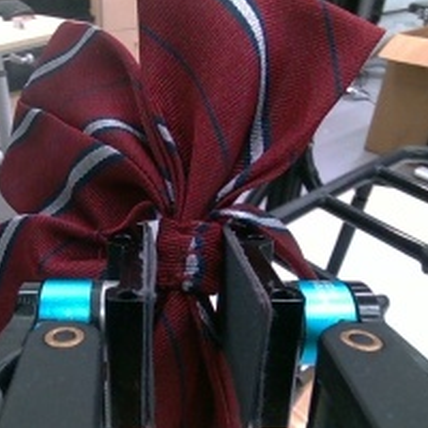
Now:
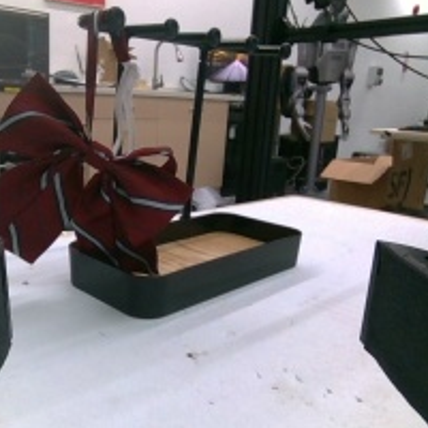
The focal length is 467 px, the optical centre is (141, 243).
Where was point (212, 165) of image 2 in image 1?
hidden
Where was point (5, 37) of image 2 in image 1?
out of view
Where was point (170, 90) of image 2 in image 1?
out of view
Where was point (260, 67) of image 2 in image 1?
out of view
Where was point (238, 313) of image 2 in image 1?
out of view
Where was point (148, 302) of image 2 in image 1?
out of view
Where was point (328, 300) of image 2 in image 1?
out of view
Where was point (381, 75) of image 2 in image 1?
out of view
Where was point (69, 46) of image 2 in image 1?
out of view
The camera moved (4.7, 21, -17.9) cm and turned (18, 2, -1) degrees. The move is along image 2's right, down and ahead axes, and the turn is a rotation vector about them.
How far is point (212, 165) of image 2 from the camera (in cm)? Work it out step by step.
Same point in image 1: hidden, so can't triangulate
Depth: about 374.7 cm
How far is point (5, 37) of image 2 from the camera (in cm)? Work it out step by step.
Same point in image 1: out of view, so can't triangulate
Depth: about 185.3 cm
